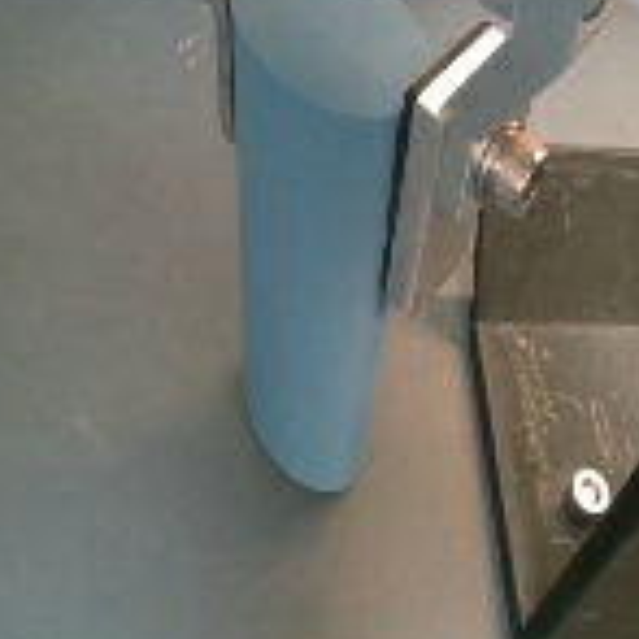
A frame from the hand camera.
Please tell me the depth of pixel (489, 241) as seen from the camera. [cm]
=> Roughly 21 centimeters.
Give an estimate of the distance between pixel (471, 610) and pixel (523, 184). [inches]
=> 4 inches or so.
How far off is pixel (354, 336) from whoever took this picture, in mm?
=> Roughly 154 millimeters from the viewpoint.
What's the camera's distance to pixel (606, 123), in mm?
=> Looks like 268 millimeters.
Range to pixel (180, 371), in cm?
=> Somewhere near 20 centimeters.
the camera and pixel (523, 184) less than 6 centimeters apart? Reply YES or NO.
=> NO
